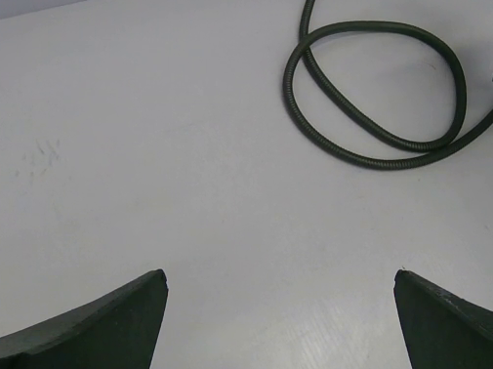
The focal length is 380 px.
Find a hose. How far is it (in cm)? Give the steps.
Position in the image: (436, 149)
Opposite edges: (287, 64), (488, 129)
Size in pixels = sqrt((488 - 287)^2 + (129 - 64)^2) = 211 px
Actual size ≈ 28.7 cm
Depth = focal length * actual size / size in pixels = 380 * 28.7 / 211 = 51.7 cm
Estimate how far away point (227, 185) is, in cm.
45.8
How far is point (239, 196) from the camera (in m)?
0.455
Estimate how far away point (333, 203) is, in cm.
46.4
